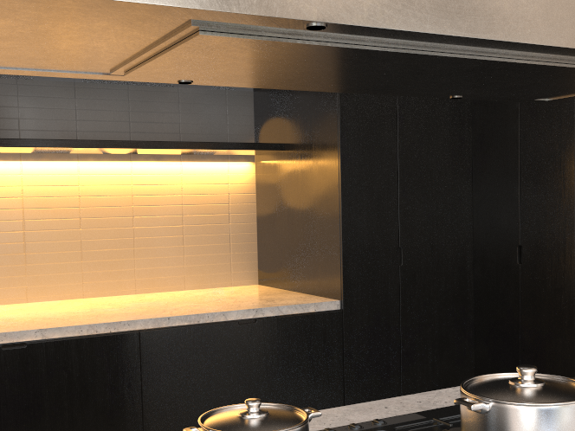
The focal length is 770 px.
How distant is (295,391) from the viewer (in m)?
3.86

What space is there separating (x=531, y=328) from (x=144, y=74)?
3218mm

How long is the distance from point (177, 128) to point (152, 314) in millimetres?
1394

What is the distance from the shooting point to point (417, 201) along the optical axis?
13.8 ft

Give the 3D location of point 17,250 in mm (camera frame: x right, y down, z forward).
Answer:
(-1476, 193, 4205)

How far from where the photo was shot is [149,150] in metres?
4.23

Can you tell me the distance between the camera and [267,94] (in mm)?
4696

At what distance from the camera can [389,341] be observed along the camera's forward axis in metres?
4.13

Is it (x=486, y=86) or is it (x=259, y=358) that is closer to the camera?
(x=486, y=86)

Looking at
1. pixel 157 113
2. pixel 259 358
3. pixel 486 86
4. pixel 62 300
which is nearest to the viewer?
pixel 486 86

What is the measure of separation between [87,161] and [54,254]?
559mm

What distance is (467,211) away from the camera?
14.4 ft

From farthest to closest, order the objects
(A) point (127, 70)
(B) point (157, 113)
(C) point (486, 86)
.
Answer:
(B) point (157, 113), (C) point (486, 86), (A) point (127, 70)

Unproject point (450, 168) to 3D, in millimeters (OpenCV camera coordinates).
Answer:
(916, -264, 4322)

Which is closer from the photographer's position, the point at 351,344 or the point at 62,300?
the point at 351,344

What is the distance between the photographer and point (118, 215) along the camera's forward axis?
4.46 m

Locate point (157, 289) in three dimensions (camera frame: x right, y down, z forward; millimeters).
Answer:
(-778, 443, 4573)

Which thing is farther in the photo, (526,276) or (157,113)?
(157,113)

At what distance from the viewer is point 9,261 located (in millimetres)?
4184

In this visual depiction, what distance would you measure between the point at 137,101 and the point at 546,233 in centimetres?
240

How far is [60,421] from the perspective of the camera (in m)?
3.32

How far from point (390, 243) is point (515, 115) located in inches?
37.2

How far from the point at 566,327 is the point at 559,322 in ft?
0.15
